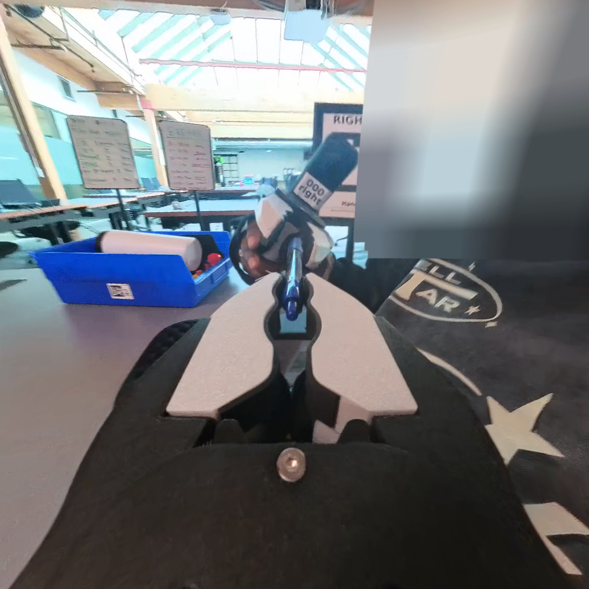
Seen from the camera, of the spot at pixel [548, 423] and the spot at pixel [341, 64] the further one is the spot at pixel [341, 64].
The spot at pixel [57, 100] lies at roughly fifteen feet from the camera.
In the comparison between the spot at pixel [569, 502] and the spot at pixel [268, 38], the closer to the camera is the spot at pixel [569, 502].
